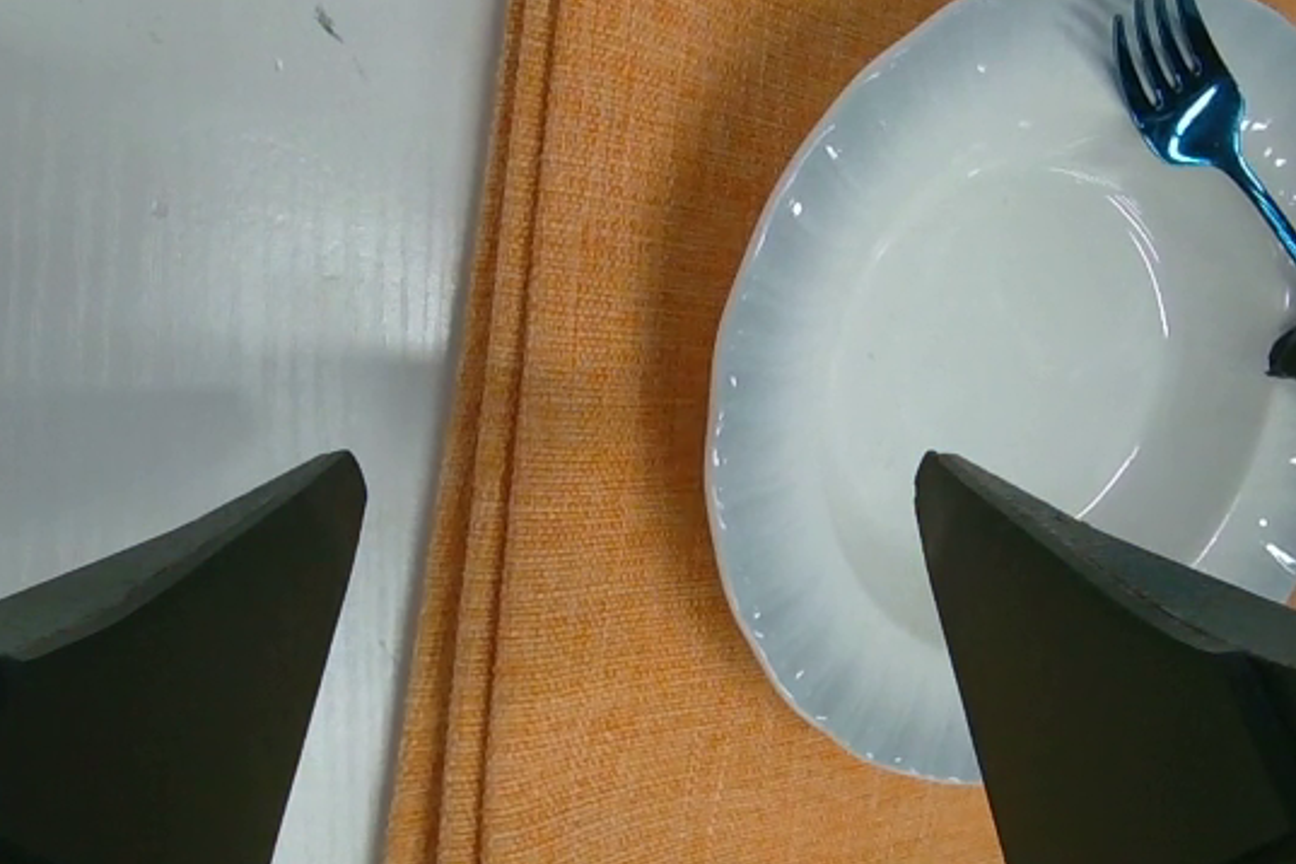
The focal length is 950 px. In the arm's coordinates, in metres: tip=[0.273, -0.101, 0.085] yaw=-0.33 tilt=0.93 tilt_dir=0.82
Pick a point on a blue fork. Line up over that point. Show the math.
Blue fork: pixel (1183, 102)
Spot straight below the gripper: (499, 428)
Gap right in the picture ≈ 0.166 m
Gap up in the picture ≈ 0.077 m
Picture right, in the arm's axes = (cos(yaw), sin(yaw)) = (cos(-0.33), sin(-0.33)) = (0.946, -0.324)
Picture up, in the arm's axes = (-sin(yaw), cos(yaw)) = (0.324, 0.946)
Move = gap right × picture right + gap up × picture up = 0.166 × (0.946, -0.324) + 0.077 × (0.324, 0.946) = (0.182, 0.019) m
Target = tip + move = (0.273, -0.101) + (0.182, 0.019) = (0.455, -0.082) m
Length of the move = √(0.182² + 0.019²) = 0.183 m
Already lined up (within 0.02 m)? 0.183 ≥ 0.02, so no
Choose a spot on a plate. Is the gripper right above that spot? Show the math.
Plate: pixel (981, 276)
Spot straight below the gripper: (499, 428)
Gap right in the picture ≈ 0.128 m
Gap up in the picture ≈ 0.033 m
Picture right, in the arm's axes = (cos(yaw), sin(yaw)) = (cos(-0.33), sin(-0.33)) = (0.946, -0.324)
Picture up, in the arm's axes = (-sin(yaw), cos(yaw)) = (0.324, 0.946)
Move = gap right × picture right + gap up × picture up = 0.128 × (0.946, -0.324) + 0.033 × (0.324, 0.946) = (0.132, -0.010) m
Target = tip + move = (0.273, -0.101) + (0.132, -0.010) = (0.405, -0.111) m
Length of the move = √(0.132² + (-0.010)²) = 0.132 m
Lined up (within 0.02 m)? 0.132 ≥ 0.02, so no
